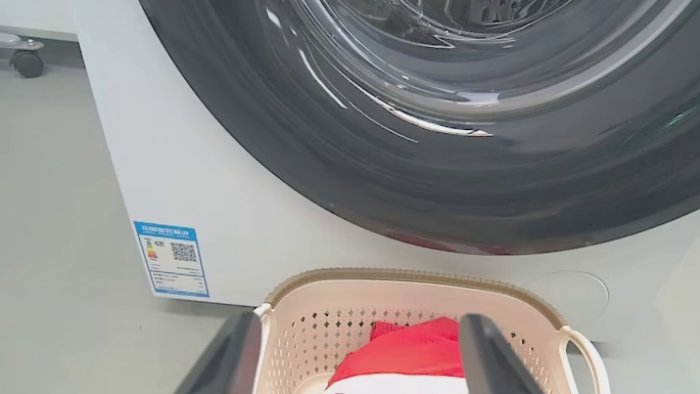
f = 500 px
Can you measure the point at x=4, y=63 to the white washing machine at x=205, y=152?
around 0.96 metres
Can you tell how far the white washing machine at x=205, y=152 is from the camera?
around 0.47 metres
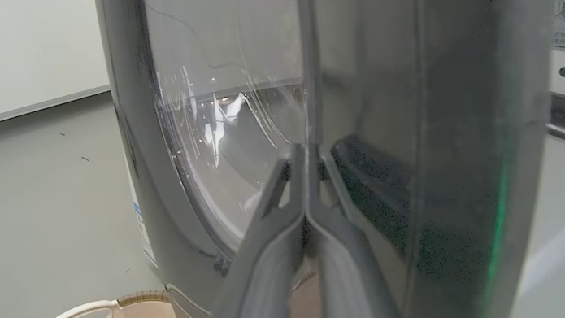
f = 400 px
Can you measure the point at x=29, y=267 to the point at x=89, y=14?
around 0.66 metres
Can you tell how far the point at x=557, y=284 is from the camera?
around 0.21 metres
